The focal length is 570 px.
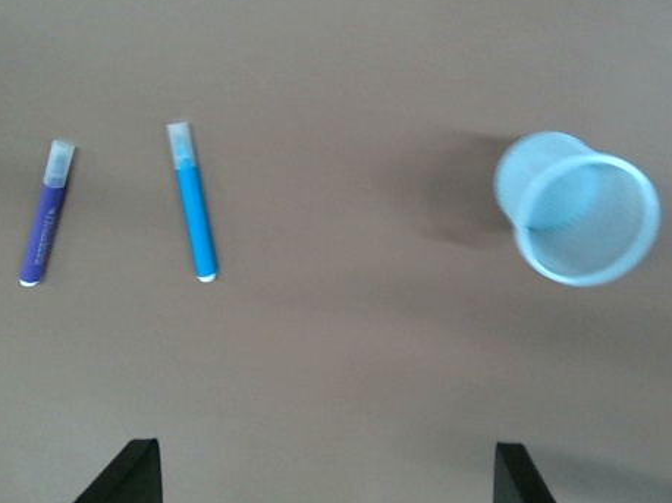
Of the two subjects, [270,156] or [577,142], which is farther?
[270,156]

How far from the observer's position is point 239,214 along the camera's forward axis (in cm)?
47.3

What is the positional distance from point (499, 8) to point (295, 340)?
32.0 cm

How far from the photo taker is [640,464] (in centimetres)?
54.7

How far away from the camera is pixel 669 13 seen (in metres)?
0.395

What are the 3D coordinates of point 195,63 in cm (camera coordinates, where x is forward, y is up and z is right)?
(43.0, 14.0, -10.4)

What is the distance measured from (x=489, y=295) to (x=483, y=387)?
0.096 metres

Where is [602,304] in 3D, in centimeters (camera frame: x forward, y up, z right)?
(48.4, -4.6, 23.4)

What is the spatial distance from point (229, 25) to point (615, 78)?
29.0cm

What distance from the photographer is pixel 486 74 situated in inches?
16.49

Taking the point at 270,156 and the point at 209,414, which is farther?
the point at 209,414

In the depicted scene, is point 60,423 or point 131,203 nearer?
point 131,203

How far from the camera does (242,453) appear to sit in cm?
56.7

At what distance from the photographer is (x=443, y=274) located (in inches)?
18.99

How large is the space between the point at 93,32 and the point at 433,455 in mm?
473

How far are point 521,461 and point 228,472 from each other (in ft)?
1.643

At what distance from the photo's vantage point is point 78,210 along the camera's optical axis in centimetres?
47.9

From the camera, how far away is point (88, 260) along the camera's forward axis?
0.496 meters

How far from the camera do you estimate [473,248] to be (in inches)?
18.59

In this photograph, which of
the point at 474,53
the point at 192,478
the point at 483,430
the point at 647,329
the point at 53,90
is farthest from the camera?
the point at 192,478

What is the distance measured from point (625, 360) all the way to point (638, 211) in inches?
7.66

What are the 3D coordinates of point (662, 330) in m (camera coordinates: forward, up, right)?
(0.491, -0.071, 0.293)

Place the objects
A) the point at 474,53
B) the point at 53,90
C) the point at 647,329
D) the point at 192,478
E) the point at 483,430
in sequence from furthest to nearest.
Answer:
the point at 192,478 → the point at 483,430 → the point at 647,329 → the point at 53,90 → the point at 474,53
